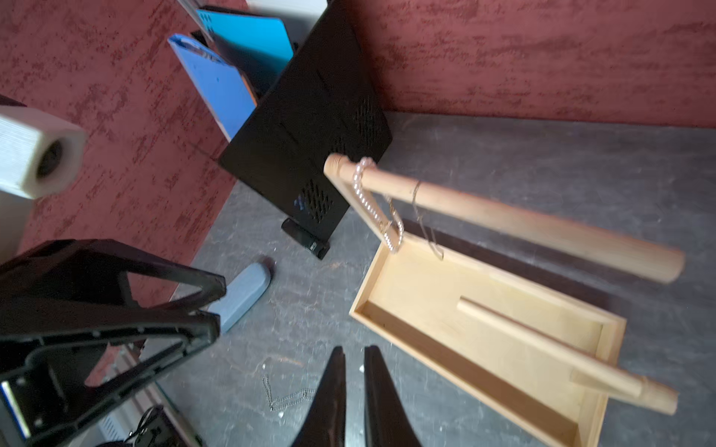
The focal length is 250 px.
Prompt: Find the left/right offset of the jewelry display stand located at (520, 360) relative to the tips of the gripper.
Response: right 21.5 cm

Prompt: Could you estimate how far the jewelry display stand located at (520, 360) is from the camera?
Response: 32.6 cm

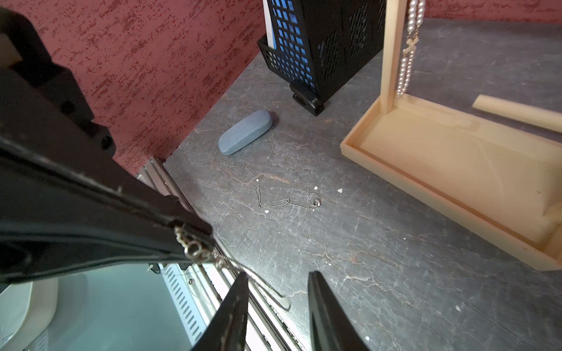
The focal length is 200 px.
Prompt: Find the left/right offset of the jewelry display stand located at (481, 170) relative to the tips of the gripper.
Response: right 32.4 cm

Prompt: Could you estimate how far the jewelry display stand located at (481, 170) is from the camera?
Response: 31.5 cm

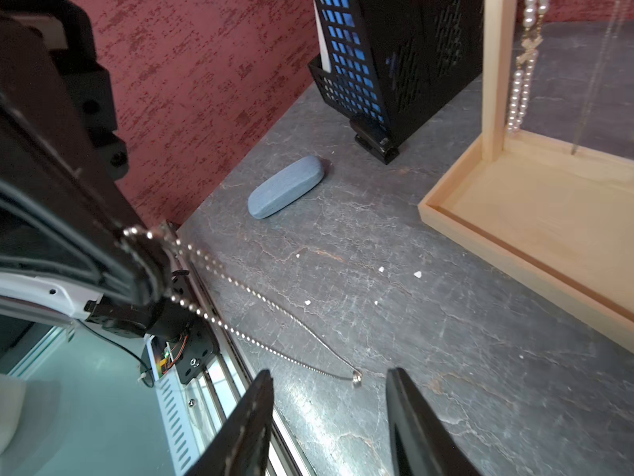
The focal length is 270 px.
Prompt: Find the left/right offset of the wooden stand located at (596, 225) relative to the tips of the gripper.
Response: right 28.2 cm

Prompt: Could you estimate how far the wooden stand located at (596, 225) is from the camera?
Response: 28.3 cm

